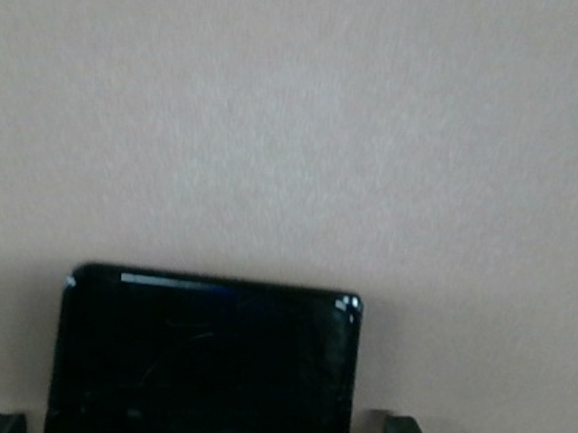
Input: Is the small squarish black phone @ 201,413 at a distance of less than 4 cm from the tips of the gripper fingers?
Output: Yes
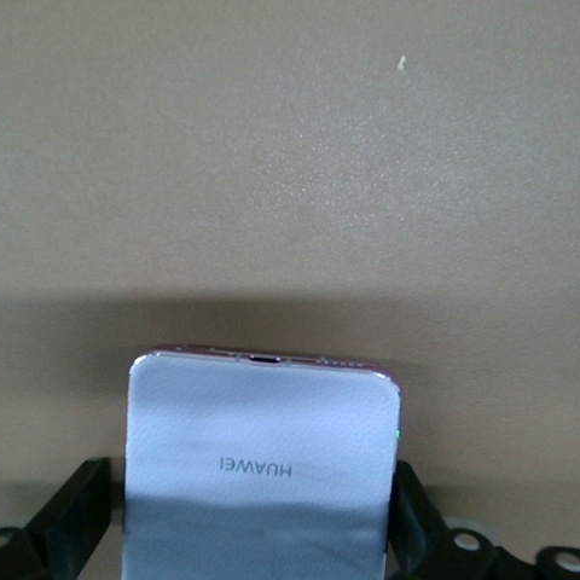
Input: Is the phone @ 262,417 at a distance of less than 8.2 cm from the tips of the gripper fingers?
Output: Yes
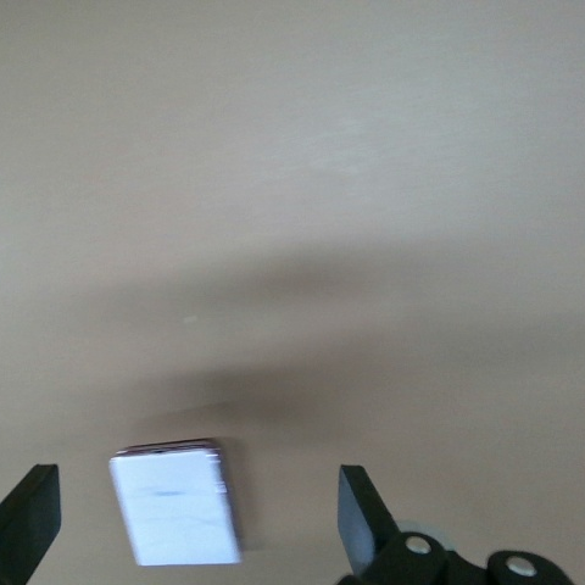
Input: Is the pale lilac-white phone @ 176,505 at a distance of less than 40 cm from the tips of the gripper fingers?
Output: Yes
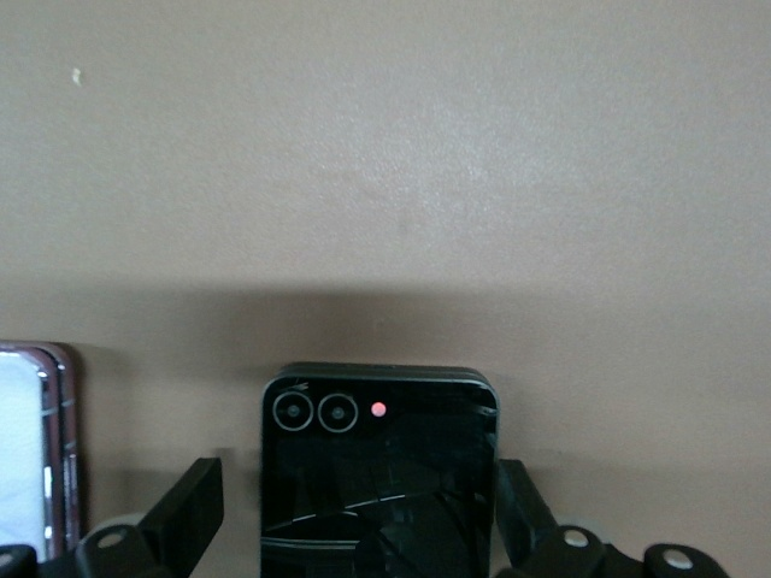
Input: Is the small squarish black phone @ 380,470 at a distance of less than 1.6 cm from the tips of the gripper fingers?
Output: No
